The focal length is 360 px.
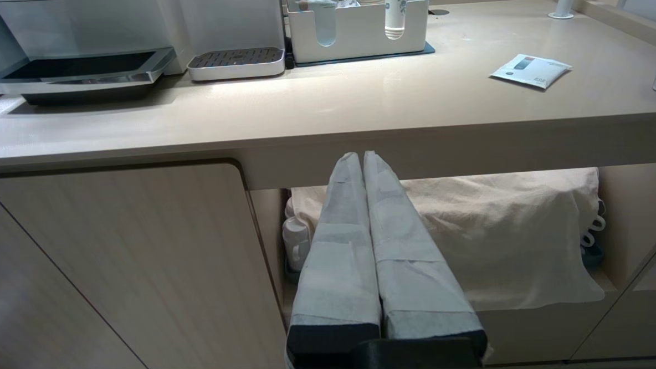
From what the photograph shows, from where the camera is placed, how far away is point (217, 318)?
0.841 m

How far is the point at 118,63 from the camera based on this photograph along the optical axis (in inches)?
26.61

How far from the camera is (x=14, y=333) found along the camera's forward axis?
0.872 m

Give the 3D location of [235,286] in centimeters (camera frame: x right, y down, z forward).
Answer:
(-19.7, 21.6, 76.0)

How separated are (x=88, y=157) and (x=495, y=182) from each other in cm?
84.2

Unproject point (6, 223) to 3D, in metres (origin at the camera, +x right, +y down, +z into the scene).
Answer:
(-0.565, 0.068, 0.631)

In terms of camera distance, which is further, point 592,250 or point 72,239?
point 592,250

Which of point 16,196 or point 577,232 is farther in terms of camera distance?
point 577,232

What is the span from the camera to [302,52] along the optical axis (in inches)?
28.85

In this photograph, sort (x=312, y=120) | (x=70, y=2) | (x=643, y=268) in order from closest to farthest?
(x=312, y=120), (x=70, y=2), (x=643, y=268)

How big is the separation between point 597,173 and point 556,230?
7.12 inches

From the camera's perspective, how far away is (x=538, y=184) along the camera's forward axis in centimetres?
83.4

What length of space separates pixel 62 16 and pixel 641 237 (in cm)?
126.2

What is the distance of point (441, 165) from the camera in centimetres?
58.0

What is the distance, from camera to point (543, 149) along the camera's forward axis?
563 millimetres

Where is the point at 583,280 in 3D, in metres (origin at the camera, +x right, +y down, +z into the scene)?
(0.608, 0.228, 0.845)

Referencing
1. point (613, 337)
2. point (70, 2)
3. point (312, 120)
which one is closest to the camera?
point (312, 120)

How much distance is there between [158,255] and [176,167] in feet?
0.765

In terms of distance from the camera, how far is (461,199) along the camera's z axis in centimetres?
85.8

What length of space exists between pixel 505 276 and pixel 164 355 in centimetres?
90.3

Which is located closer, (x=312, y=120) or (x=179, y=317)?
(x=312, y=120)

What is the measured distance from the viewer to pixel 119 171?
557 millimetres

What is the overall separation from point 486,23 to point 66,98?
949 millimetres
